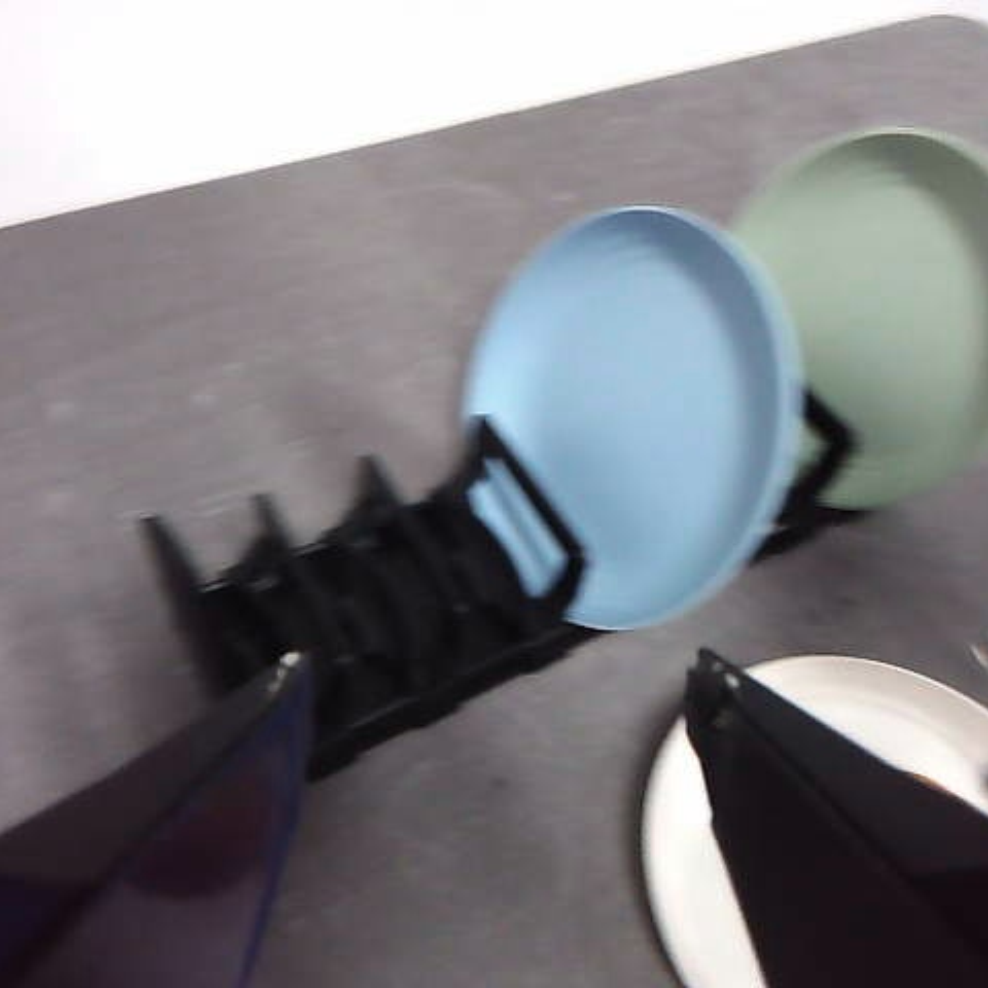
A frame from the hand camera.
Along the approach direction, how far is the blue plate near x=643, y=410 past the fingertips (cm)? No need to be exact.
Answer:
Depth-wise, along the approach, the blue plate near x=643, y=410 lies in front of the fingers by 33cm.
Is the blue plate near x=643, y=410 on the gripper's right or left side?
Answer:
To grasp the blue plate near x=643, y=410, the jaws have to slide right.
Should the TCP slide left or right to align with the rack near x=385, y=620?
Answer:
To reach the rack near x=385, y=620, the hand has to go left.
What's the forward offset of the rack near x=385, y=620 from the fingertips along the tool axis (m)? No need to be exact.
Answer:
The forward distance from the fingertips along the gripper's axis to the rack near x=385, y=620 is 0.30m.
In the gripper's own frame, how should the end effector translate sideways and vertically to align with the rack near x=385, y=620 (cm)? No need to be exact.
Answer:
The in-plane displacement from the gripper axis to the rack near x=385, y=620 amounts to 6cm left and 15cm down.
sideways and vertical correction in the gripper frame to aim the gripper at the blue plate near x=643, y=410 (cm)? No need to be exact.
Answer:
The in-plane displacement from the gripper axis to the blue plate near x=643, y=410 amounts to 7cm right and 5cm down.
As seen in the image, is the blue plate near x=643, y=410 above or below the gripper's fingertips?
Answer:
In the image, the blue plate near x=643, y=410 is above the gripper's fingertips.
